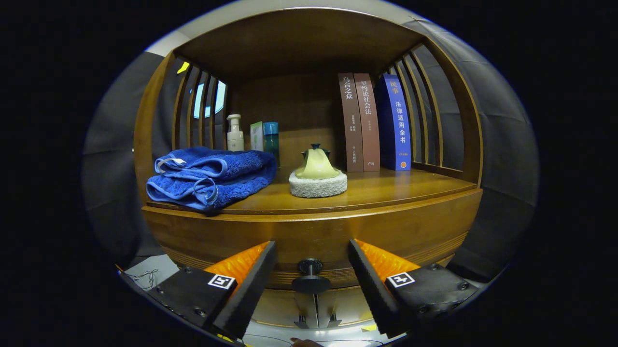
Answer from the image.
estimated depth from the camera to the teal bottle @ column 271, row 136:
354 millimetres
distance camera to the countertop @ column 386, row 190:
181 millimetres
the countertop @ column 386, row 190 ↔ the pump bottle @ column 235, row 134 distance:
363 millimetres
